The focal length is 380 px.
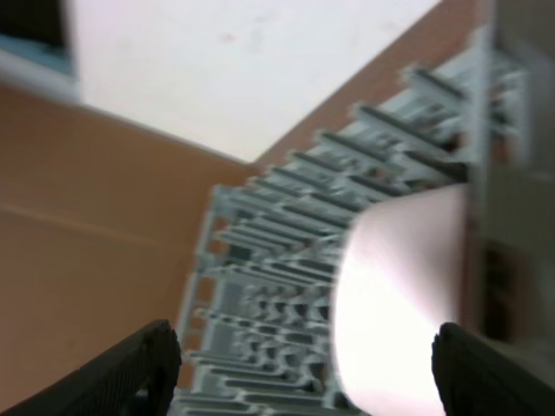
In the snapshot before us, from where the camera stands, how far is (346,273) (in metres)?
0.153

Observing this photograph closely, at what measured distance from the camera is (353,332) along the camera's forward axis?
0.145 m

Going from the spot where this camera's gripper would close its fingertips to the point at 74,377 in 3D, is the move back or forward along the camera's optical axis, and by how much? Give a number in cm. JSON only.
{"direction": "back", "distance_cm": 2.8}

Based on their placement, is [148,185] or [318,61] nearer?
[318,61]

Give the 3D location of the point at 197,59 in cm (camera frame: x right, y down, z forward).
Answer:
(-11.3, -21.1, 54.2)

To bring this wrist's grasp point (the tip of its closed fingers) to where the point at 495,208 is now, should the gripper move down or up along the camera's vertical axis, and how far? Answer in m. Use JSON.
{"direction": "up", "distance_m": 0.034}

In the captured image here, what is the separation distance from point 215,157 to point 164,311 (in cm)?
32.7

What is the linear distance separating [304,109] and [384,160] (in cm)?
29.6

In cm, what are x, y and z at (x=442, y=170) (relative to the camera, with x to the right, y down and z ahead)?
(11.6, -2.7, 25.7)

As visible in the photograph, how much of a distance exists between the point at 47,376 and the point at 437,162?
0.674 metres

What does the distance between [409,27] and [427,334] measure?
1.246ft

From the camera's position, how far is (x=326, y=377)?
32.8 centimetres

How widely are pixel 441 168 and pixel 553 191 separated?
11.5 cm

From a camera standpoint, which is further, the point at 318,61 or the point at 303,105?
the point at 303,105

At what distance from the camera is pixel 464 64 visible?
257 mm

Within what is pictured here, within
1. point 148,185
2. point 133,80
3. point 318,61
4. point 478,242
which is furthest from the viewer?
point 148,185

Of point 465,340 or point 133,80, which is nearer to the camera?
point 465,340

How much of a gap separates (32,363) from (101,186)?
30.8cm

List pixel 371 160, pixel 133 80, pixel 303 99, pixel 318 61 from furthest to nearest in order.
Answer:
pixel 133 80, pixel 303 99, pixel 318 61, pixel 371 160

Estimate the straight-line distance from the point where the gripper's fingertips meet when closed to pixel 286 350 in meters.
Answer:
0.329

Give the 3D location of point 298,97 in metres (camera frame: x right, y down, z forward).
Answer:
(0.033, -0.168, 0.572)

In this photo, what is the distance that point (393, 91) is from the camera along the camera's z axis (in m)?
0.391

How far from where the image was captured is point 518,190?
138 millimetres

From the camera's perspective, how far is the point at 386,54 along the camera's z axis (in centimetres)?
42.6

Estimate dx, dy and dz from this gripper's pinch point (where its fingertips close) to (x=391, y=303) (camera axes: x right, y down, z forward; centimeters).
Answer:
(3.5, 0.0, 3.7)

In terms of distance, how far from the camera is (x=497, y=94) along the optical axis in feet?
0.509

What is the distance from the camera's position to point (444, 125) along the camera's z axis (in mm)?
278
